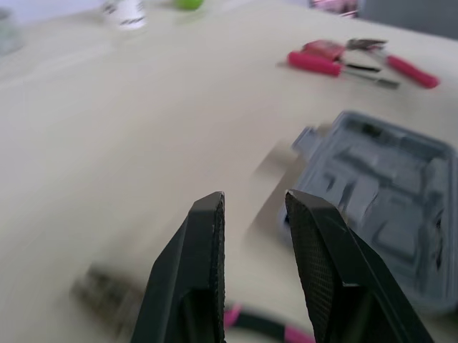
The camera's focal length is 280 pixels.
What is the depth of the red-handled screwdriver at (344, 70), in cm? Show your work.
Real size ≈ 17.5 cm
Edge pixels: (287, 56), (398, 85)
Size in pixels = √((398 - 287)² + (85 - 56)²) = 115 px
Depth = focal length × real size / size in pixels = 280 × 17.5 / 115 = 42.6 cm
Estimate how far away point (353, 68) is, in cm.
45.7
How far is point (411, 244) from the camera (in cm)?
19.6
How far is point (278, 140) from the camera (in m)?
0.293
